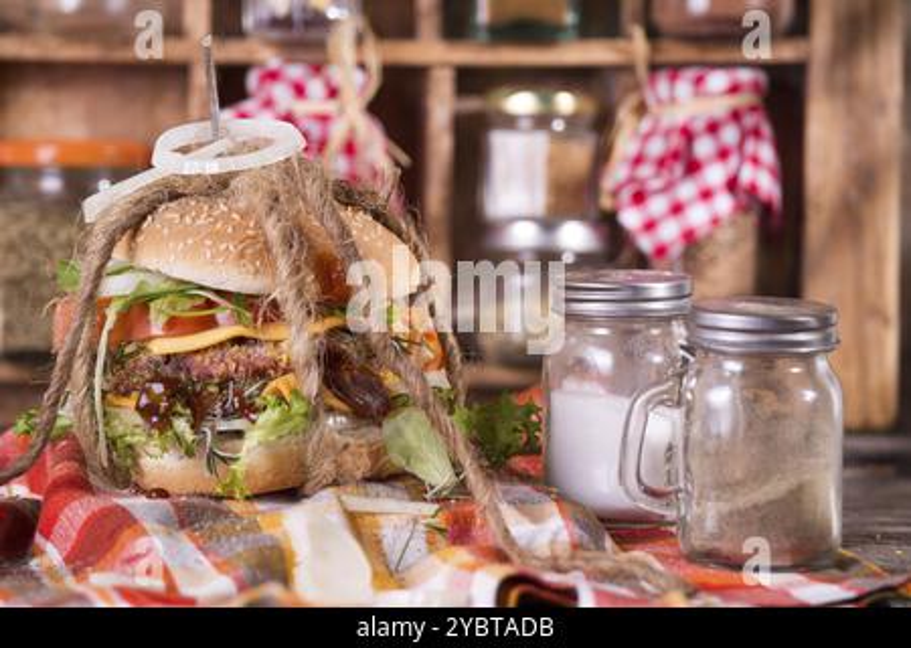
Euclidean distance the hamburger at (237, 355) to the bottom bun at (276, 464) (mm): 39
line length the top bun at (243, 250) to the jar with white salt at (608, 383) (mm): 128
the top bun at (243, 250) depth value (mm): 766
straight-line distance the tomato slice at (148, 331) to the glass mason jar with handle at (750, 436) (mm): 214
